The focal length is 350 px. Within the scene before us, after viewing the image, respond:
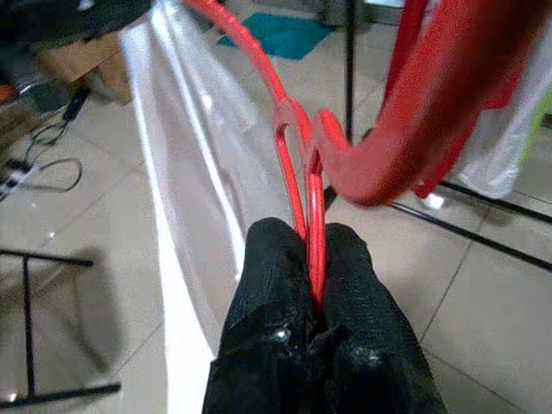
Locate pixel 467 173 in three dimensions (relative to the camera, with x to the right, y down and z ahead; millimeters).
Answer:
(409, -65, 743)

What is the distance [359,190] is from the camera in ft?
0.21

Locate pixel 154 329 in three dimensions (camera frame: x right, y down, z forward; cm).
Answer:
(-31.7, 32.7, 89.9)

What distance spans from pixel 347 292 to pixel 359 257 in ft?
0.04

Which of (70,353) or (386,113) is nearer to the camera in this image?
(386,113)

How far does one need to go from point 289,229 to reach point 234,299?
2.1cm

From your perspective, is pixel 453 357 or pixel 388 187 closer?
pixel 388 187

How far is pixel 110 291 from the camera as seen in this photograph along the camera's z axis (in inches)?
39.42

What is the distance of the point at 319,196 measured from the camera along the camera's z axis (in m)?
0.08

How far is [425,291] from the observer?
84.4 cm

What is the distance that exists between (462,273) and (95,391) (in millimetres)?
936

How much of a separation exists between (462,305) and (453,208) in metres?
0.28

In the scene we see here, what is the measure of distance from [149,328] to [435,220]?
2.672 ft

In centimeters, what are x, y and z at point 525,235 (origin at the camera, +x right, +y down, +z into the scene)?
(63.2, 7.9, 87.8)

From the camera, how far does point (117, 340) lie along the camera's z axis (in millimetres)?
909

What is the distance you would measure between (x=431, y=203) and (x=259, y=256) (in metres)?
1.01

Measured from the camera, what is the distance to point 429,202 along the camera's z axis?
987 millimetres

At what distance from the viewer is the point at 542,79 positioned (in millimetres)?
505

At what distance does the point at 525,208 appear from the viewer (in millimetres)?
900

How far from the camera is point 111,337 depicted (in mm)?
919
